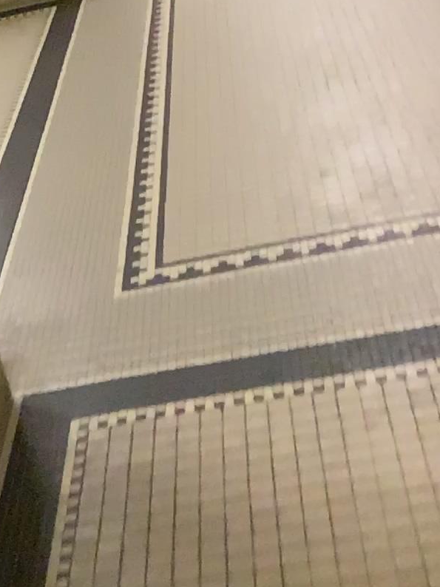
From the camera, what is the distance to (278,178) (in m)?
3.17

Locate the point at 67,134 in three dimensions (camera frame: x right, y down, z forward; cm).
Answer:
(-49, -51, 377)

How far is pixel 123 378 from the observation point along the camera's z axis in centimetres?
252

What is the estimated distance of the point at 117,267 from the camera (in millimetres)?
2928

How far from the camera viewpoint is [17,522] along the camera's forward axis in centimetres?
219

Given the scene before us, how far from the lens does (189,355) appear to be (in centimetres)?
254

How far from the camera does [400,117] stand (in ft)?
11.0

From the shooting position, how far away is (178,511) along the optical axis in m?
2.12

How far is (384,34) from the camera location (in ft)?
13.0

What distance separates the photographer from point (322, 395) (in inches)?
91.8

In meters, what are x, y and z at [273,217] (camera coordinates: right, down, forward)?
(0.13, -0.19, 2.99)
